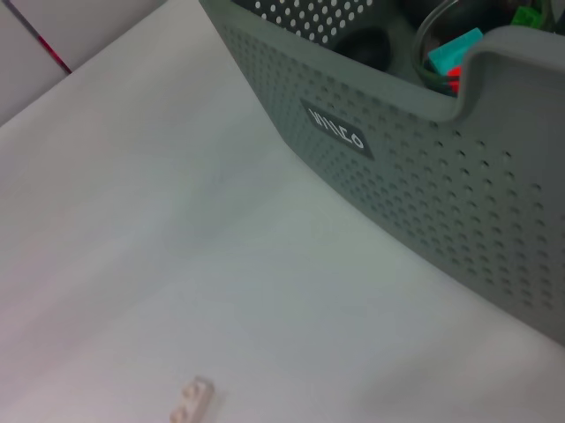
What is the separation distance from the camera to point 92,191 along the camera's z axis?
530 mm

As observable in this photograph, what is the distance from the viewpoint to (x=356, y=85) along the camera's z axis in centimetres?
20.8

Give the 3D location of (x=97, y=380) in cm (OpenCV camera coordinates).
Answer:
(-13.5, 11.8, 38.3)

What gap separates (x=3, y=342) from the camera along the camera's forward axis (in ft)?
1.480

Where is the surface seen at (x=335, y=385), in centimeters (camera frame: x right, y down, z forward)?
(2.7, 9.8, 30.6)

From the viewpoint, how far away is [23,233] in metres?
0.538

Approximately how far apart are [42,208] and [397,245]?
0.382 meters

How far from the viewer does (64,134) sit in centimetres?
62.6

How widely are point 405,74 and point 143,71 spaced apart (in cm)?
34.1

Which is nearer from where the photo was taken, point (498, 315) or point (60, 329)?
point (498, 315)

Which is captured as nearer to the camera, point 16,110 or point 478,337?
point 478,337

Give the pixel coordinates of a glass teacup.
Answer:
(459,45)

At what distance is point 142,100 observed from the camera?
59.7 centimetres

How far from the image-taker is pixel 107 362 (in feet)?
1.276

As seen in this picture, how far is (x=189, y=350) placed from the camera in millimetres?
364

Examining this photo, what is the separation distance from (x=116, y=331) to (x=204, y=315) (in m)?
0.076

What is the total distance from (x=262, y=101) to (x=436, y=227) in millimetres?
175

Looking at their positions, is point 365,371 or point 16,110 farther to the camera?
point 16,110
